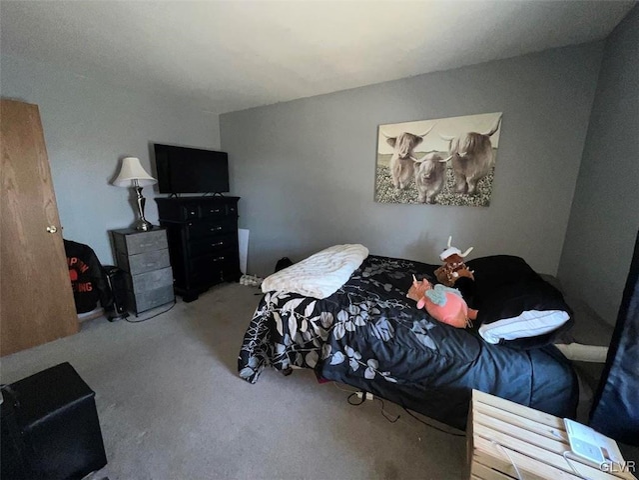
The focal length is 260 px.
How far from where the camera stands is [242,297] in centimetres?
310

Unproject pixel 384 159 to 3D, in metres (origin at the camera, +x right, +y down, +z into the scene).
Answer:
(0.64, -0.79, 2.54)

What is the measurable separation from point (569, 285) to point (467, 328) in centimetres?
103

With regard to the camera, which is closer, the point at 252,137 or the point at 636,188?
the point at 636,188

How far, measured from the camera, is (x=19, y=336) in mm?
2074

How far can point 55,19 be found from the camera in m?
1.56

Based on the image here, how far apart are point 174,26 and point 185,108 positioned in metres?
1.85

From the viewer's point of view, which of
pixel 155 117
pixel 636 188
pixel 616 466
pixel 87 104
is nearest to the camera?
pixel 616 466

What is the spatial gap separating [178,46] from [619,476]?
3.10m

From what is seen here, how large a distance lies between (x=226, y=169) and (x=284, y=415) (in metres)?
3.00

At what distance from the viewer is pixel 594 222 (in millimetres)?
1576

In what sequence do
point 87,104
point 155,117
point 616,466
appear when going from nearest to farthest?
point 616,466
point 87,104
point 155,117

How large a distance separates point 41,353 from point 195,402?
4.98 feet

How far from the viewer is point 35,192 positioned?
204 cm

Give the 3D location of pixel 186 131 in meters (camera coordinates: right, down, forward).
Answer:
(-1.70, -1.38, 3.30)

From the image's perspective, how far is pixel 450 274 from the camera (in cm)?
187

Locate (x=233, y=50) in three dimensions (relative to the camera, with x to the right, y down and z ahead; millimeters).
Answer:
(-633, -1386, 1893)

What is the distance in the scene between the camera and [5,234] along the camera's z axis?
1.95 meters

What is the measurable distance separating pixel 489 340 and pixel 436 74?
215 cm

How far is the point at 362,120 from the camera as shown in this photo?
2619 mm

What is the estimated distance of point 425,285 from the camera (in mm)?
1666

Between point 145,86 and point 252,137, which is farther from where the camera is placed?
point 252,137

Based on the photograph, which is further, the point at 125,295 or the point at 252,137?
the point at 252,137
